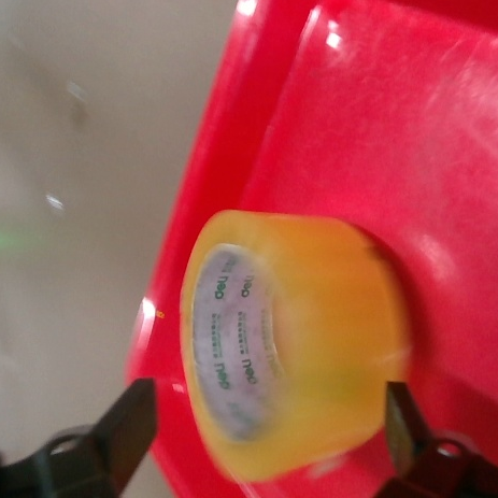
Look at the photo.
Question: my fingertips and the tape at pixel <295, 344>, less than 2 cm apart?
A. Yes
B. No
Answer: B.

